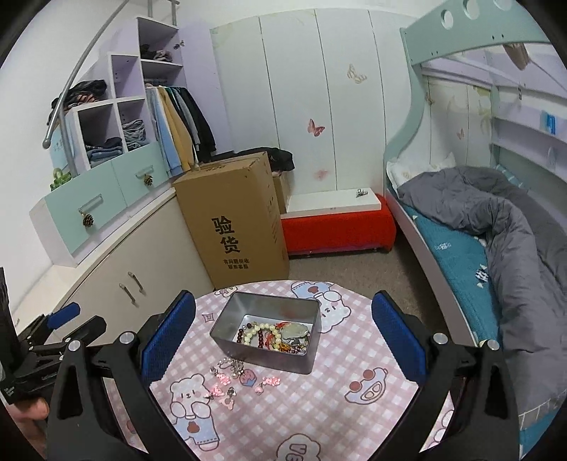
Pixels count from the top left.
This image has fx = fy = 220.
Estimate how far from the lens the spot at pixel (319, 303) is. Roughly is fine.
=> Roughly 0.30 metres.
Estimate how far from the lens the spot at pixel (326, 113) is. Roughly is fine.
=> Roughly 1.34 metres.
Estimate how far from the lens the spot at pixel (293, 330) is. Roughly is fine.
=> Roughly 0.32 metres.
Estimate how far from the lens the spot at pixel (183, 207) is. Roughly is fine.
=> Roughly 1.04 metres.
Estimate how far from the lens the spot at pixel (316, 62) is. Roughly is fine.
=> Roughly 1.15 metres.
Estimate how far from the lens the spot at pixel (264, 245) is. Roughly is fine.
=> Roughly 1.12 metres.
